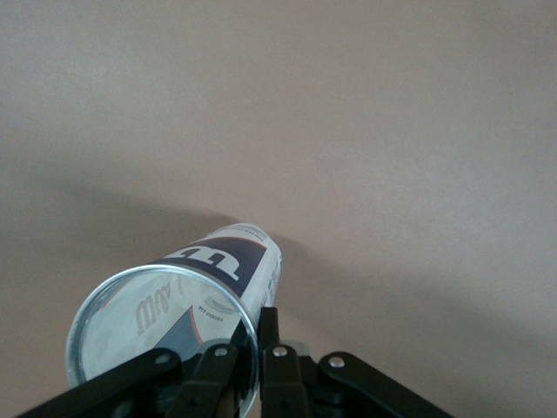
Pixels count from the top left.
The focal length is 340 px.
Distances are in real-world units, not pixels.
The spot at (265, 337) and the spot at (238, 233) are 11.9 cm apart.
The real-world distance between the spot at (320, 21) and the can at (218, 269) is approximately 31.7 cm.
Of the spot at (238, 233) and the can at (218, 269), the lower depth value goes to the can at (218, 269).
The distance between the camera and the spot at (62, 67) comes out to 35.0 cm.
Out of the spot at (448, 72) and the spot at (265, 337), closest to the camera is the spot at (265, 337).
The camera sees the spot at (320, 21) at a depth of 35.6 cm.
